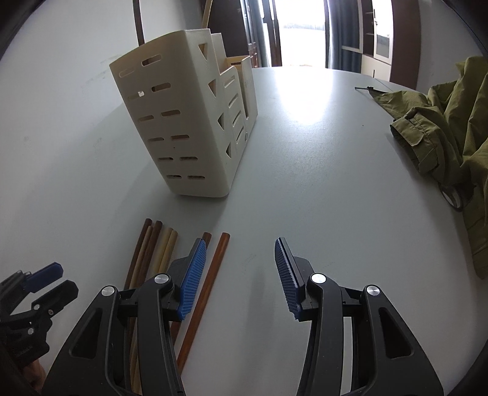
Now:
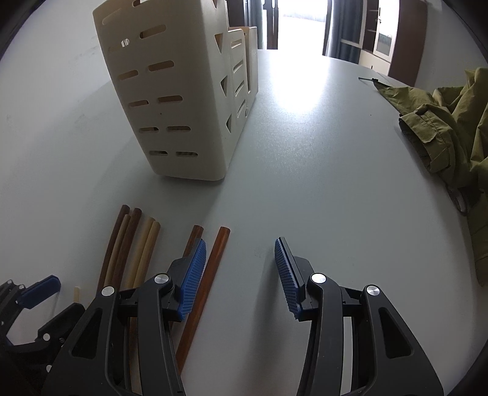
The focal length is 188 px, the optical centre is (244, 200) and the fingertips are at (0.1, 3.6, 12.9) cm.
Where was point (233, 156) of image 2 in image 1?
[237, 175]
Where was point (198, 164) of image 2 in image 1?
[206, 185]
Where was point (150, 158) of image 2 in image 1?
[167, 180]
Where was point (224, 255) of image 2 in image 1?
[224, 258]
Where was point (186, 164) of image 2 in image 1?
[196, 185]
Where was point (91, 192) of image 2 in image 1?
[119, 208]
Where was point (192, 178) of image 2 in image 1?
[203, 196]
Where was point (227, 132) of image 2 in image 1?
[227, 158]
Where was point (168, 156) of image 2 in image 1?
[182, 179]
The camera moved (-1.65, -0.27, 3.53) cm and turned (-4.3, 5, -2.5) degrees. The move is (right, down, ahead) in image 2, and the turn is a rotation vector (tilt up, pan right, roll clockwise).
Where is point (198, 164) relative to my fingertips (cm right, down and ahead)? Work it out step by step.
Match in image 1: (206, 185)
Lens distortion: small
Without the rotation = (206, 185) rotated by (4.3, -5, 2.5) degrees = (189, 168)
Disparity in x = 189 - 198 = -9 px, too small to triangulate
Depth: about 14.1 cm
Right of the camera: about -3.6 cm
Down from the camera: about -2.8 cm
From the fingertips = (right, down, depth) - fingertips = (-3.6, -2.8, 14.1) - (0.1, 3.6, 12.9) = (-3.7, -6.4, 1.2) cm
Between the fingers? no
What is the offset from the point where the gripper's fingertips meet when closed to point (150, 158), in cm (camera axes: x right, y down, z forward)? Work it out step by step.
Match in image 1: (167, 180)
Lens distortion: too large to triangulate
Depth: about 14.5 cm
Right of the camera: about -8.1 cm
Down from the camera: about -3.6 cm
From the fingertips = (right, down, depth) - fingertips = (-8.1, -3.6, 14.5) - (0.1, 3.6, 12.9) = (-8.2, -7.2, 1.6) cm
Between the fingers? no
